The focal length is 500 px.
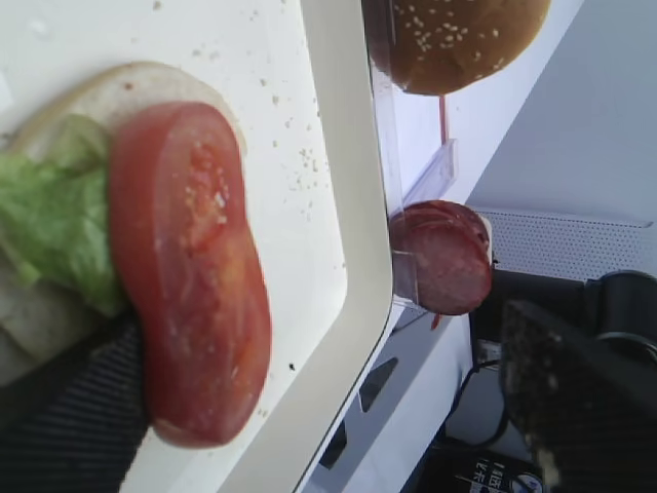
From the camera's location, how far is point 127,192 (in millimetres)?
105

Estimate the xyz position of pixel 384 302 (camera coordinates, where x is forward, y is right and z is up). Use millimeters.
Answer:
(275, 30, -44)

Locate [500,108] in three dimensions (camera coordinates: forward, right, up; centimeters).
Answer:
(59.2, 20.0, 13.3)

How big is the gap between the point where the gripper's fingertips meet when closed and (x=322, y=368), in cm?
13.1

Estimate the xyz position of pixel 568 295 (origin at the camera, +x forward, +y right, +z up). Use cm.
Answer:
(43.5, 20.4, -6.3)

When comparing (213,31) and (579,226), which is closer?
(213,31)

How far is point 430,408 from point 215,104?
398mm

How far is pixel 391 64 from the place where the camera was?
232 millimetres

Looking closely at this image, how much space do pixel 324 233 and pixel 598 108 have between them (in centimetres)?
154.0

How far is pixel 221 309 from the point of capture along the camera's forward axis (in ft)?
0.410

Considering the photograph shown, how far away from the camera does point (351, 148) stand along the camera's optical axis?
0.238 metres

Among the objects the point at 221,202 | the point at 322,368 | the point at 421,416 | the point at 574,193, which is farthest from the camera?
the point at 574,193

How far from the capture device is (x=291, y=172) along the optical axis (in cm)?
21.6

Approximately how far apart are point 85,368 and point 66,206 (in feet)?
0.112

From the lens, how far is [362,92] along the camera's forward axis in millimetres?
224

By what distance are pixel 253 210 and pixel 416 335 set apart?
28.3cm

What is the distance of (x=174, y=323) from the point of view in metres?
0.108

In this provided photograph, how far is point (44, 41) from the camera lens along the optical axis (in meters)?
0.119

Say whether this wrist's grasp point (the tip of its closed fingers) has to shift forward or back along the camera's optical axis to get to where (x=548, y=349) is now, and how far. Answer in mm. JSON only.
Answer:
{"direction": "back", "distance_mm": 28}

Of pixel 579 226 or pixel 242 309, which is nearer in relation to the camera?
pixel 242 309

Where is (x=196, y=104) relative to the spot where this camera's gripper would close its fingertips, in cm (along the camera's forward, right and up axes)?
(0.6, -3.5, 5.8)

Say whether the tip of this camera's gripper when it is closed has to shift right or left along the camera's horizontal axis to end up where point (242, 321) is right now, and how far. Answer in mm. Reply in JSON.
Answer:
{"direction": "left", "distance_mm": 24}

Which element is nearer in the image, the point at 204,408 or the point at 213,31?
the point at 204,408

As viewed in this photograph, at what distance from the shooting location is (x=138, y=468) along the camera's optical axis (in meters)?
0.092

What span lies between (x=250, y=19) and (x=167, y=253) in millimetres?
110

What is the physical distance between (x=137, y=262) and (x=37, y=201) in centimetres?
2.2

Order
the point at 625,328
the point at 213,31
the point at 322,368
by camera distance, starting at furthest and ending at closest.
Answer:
1. the point at 625,328
2. the point at 322,368
3. the point at 213,31
